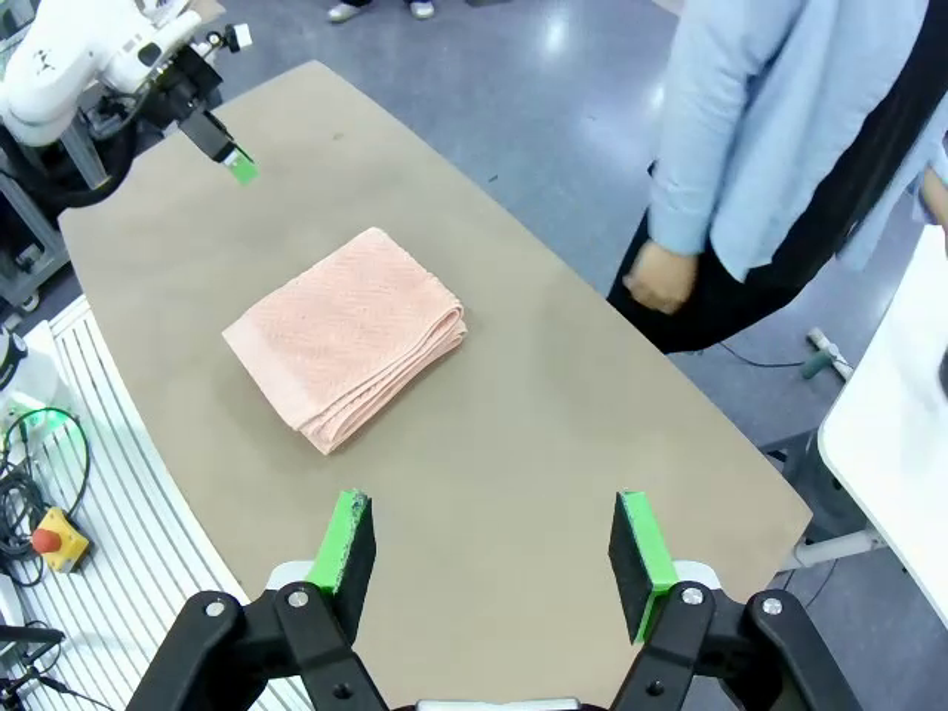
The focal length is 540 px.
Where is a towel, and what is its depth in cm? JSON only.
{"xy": [348, 338], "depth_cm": 62.6}
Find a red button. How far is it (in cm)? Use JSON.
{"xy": [52, 541], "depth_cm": 58.6}
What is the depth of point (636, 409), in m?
0.660
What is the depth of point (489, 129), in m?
2.085
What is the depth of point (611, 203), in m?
1.961
